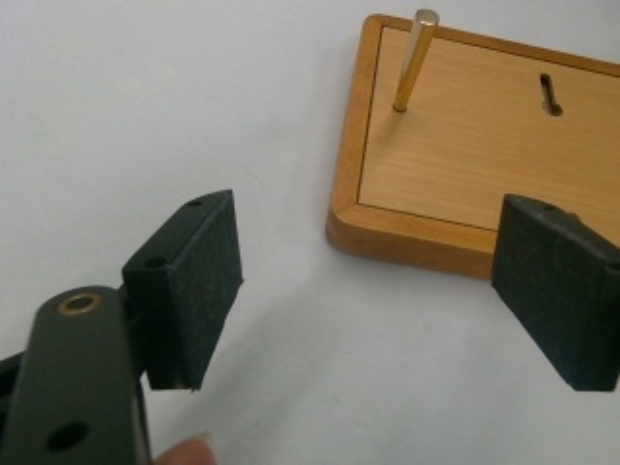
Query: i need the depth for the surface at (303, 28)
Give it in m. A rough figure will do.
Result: 0.22 metres.
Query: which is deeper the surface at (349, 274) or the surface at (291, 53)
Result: The surface at (291, 53).
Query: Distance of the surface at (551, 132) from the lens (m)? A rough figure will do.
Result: 0.16 metres.
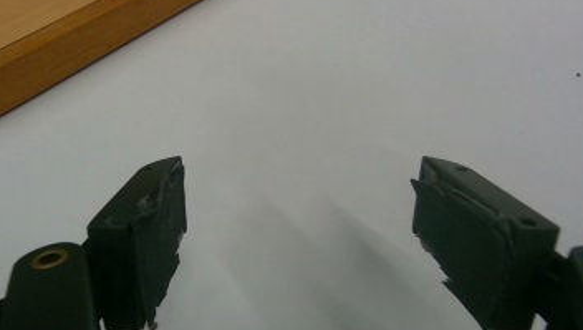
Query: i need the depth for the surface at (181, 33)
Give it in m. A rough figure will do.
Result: 0.17 metres.
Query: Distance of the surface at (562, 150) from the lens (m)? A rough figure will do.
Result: 0.15 metres.
